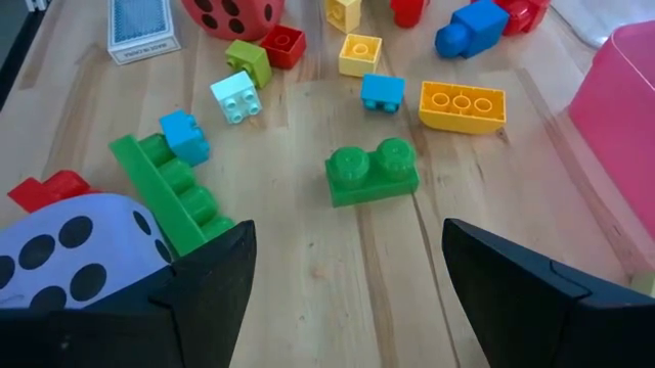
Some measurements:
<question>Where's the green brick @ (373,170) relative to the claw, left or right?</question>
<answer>Right.</answer>
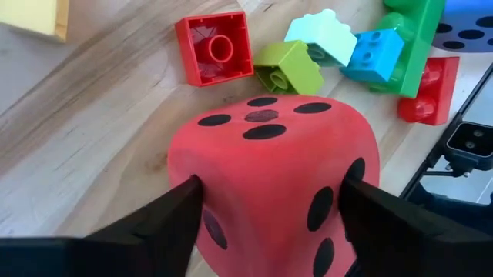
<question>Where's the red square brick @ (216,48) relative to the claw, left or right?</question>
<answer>Left.</answer>
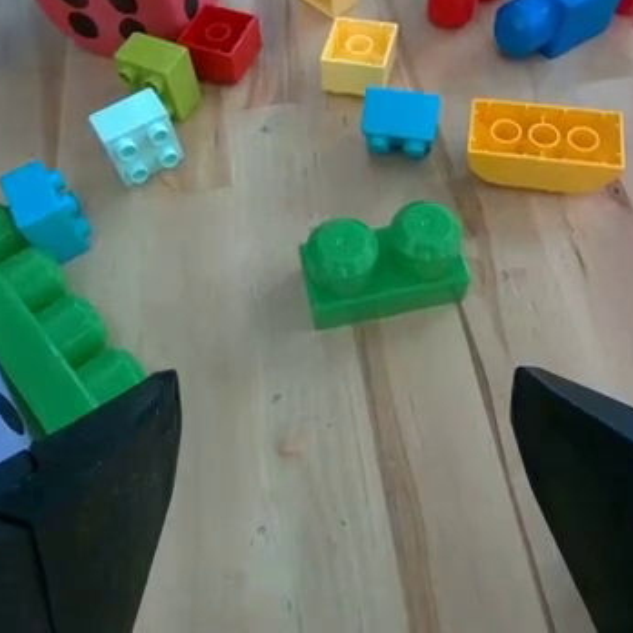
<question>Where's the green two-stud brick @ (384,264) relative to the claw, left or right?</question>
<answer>Right.</answer>
